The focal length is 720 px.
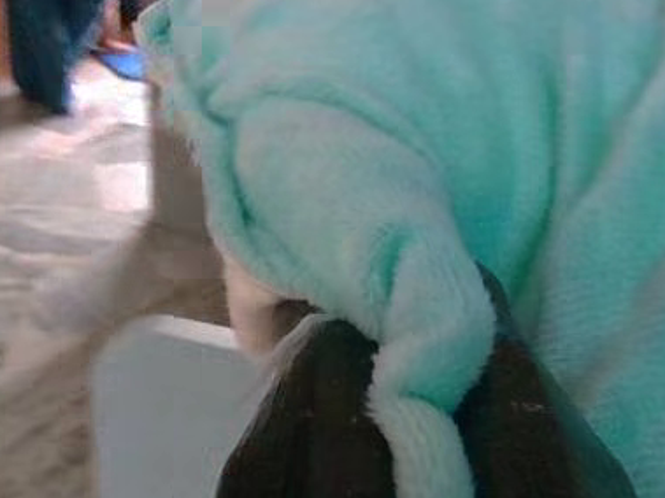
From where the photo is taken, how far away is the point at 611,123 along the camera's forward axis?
0.116m

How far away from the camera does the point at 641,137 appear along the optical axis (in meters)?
0.112

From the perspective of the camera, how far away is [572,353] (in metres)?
0.092

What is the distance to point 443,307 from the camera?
66mm

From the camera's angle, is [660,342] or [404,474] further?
[660,342]

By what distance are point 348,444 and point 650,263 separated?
0.199ft

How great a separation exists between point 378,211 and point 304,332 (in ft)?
0.050

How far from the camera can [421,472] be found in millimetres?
59

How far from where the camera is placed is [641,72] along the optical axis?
4.81 inches

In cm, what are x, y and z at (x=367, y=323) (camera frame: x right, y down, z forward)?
(0.4, 0.8, 7.1)

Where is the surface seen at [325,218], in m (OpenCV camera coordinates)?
(-0.001, -0.003, 0.081)

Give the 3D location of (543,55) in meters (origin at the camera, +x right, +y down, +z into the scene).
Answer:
(0.036, -0.033, 0.121)

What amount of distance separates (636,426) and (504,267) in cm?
3.0

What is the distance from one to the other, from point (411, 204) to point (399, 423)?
25 millimetres

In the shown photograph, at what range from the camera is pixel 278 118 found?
0.326 ft

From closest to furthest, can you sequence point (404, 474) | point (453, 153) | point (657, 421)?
1. point (404, 474)
2. point (657, 421)
3. point (453, 153)

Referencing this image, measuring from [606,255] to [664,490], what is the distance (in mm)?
34

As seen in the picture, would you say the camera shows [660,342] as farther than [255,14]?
No

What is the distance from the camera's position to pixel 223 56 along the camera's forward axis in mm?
120

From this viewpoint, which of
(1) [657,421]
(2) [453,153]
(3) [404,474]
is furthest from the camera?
(2) [453,153]

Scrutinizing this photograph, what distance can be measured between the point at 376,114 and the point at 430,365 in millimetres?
45

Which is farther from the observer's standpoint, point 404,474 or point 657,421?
point 657,421

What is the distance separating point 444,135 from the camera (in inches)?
4.19
